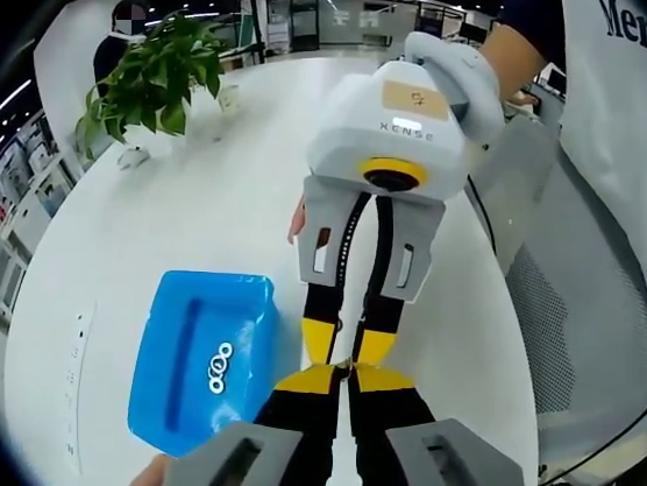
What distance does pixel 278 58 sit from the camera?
161.51 inches

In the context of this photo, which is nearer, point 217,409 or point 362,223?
point 217,409

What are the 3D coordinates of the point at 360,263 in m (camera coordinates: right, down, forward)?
(0.040, 0.023, 0.268)

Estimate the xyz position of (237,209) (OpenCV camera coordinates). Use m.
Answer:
(-0.124, -0.049, 0.337)

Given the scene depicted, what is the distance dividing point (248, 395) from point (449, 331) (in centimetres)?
19.3

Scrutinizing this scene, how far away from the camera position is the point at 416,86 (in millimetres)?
76

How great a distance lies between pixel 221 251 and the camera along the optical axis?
11.44 inches

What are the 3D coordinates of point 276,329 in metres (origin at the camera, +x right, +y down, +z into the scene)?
(-0.046, 0.083, 0.224)

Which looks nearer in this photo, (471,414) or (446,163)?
(446,163)

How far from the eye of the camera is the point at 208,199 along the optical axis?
35.8 centimetres

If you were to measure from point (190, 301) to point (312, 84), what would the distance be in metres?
0.821

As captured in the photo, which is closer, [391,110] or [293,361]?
[391,110]

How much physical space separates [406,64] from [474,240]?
0.874 feet

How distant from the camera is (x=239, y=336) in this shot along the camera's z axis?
218 millimetres

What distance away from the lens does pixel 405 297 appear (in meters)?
0.138

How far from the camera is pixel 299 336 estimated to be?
0.720 ft

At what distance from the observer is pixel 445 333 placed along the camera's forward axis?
0.682 ft

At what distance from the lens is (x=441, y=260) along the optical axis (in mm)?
263

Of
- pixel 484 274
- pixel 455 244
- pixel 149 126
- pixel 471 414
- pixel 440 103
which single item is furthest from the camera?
pixel 149 126

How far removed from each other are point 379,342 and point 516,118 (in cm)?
36.9

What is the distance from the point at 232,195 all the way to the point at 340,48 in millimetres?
6228

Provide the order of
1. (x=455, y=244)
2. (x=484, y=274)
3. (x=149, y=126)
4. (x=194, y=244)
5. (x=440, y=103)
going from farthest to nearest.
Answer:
(x=149, y=126), (x=194, y=244), (x=455, y=244), (x=484, y=274), (x=440, y=103)

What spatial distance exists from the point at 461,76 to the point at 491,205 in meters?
0.310
